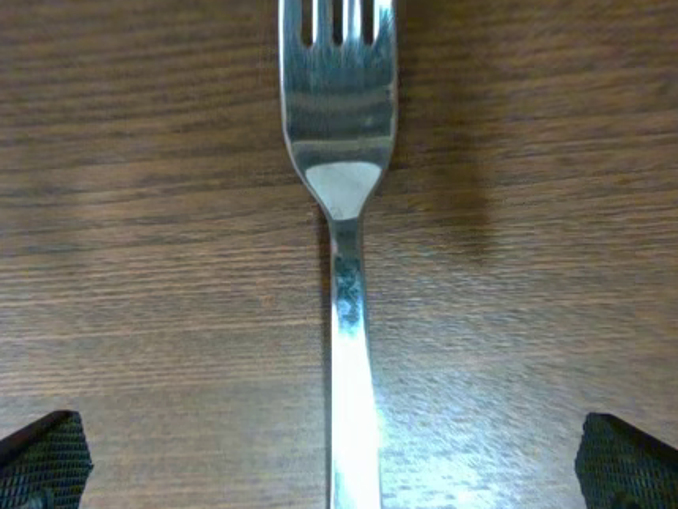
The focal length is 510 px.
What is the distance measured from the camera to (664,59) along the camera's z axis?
11.8 centimetres

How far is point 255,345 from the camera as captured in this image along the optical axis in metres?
0.130

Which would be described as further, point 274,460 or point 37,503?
point 274,460

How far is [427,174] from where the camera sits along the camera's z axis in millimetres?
122

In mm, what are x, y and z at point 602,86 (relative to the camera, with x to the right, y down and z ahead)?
(61, -39, 119)

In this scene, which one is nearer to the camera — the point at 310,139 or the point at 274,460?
the point at 310,139

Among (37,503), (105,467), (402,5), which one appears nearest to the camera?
(37,503)

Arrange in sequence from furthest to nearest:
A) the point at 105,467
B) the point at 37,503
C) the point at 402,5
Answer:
1. the point at 105,467
2. the point at 402,5
3. the point at 37,503

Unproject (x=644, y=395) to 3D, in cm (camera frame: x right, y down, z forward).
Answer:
(8.0, 3.7, 13.7)

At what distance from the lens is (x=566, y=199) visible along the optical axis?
12.4 cm

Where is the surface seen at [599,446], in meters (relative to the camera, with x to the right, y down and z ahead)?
(0.045, 0.033, 0.089)

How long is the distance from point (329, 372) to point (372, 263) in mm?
31

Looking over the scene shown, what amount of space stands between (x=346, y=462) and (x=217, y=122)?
9.2 centimetres

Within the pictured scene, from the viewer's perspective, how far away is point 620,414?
0.138 m

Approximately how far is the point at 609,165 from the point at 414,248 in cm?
5.0

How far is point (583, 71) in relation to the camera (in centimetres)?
11.8

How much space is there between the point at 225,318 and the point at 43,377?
0.050 m

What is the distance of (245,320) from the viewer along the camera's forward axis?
0.421ft

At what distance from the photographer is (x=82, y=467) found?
0.094 m

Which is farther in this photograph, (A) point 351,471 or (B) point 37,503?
(A) point 351,471

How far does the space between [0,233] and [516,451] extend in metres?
0.143

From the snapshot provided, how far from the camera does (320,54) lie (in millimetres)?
108

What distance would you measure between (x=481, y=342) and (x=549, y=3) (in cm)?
8.1
